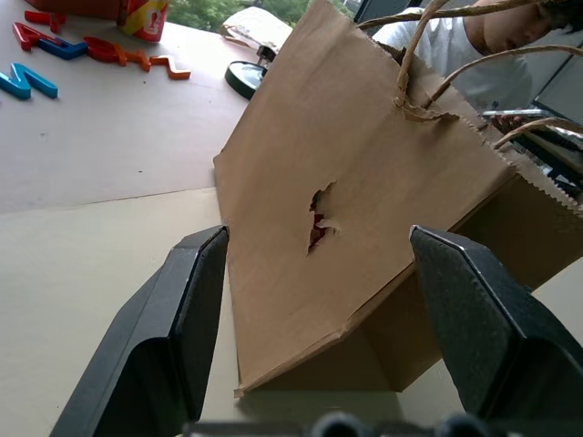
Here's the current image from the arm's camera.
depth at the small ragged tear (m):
0.178
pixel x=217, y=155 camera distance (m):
0.319
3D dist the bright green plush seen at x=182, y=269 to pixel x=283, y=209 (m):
Not in the image
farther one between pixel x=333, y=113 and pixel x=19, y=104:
pixel x=19, y=104
